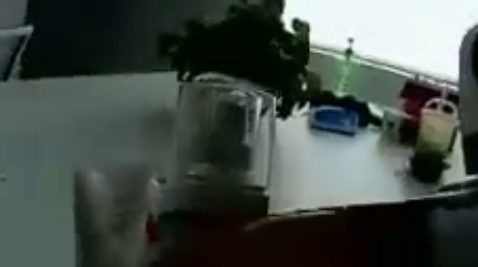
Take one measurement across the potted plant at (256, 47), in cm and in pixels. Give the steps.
Real size ≈ 30.9 cm
Endpoints: (186, 21), (308, 67)
Size in the image = √((308 − 186)² + (67 − 21)²) = 130 px
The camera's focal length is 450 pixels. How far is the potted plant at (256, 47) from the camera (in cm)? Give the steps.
Distance from the camera = focal length × real size ÷ size in the image = 450 × 30.9 ÷ 130 = 107.0 cm
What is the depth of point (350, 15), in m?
2.33
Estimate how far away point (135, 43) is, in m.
3.16
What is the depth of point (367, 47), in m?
2.30
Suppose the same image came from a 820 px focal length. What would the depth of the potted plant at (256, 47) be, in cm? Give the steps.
Distance from the camera = focal length × real size ÷ size in the image = 820 × 30.9 ÷ 130 = 194.9 cm
